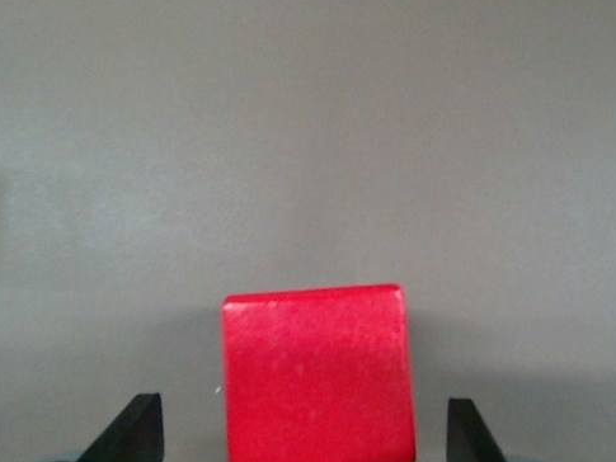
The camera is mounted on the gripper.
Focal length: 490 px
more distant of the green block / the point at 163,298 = green block not found
range the point at 85,329 to the point at 167,109 (mm) = 109
spatial distance the can at 490,167 to the point at 4,263 (mm) = can not found
red block visible = yes
